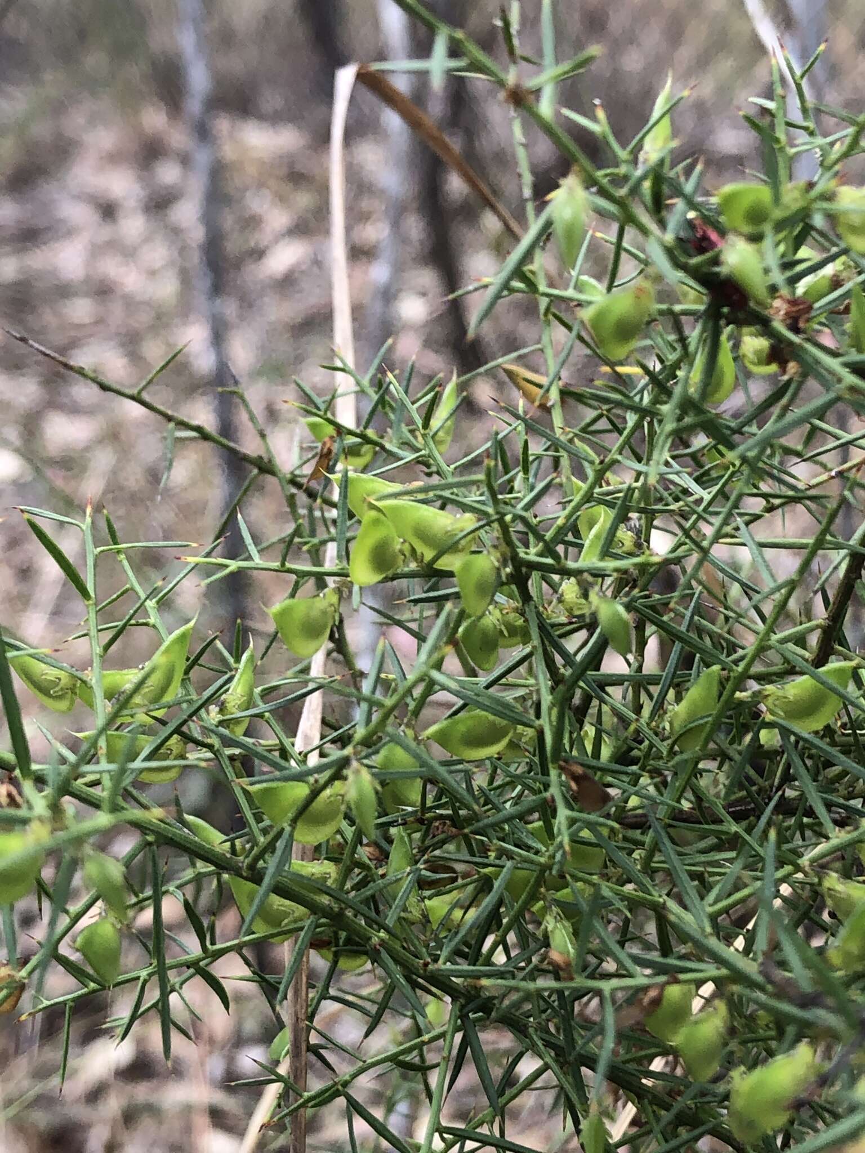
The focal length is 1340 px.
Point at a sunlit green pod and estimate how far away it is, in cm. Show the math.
Position in the image: (430, 531)
Edge pixels: (377, 503), (467, 550)
Size in the image = √((467 − 377)² + (550 − 503)²) = 102 px
True size ≈ 1.3 cm
Depth = focal length × true size / size in the image = 1340 × 1.3 / 102 = 17.1 cm
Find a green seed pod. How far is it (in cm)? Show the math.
Position in the image: (134, 750)
Edge pixels: (76, 732), (182, 765)
Size in the image = √((182 − 76)² + (765 − 732)²) = 111 px
True size ≈ 1.5 cm
Depth = focal length × true size / size in the image = 1340 × 1.5 / 111 = 18.1 cm
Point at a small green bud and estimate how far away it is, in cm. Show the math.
Position in the image: (569, 218)
Edge pixels: (569, 269), (571, 172)
Size in the image = √((571 − 569)² + (269 − 172)²) = 97 px
True size ≈ 1.1 cm
Depth = focal length × true size / size in the image = 1340 × 1.1 / 97 = 15.2 cm
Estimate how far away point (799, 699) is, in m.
0.18
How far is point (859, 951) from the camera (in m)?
0.15
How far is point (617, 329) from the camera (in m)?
0.16
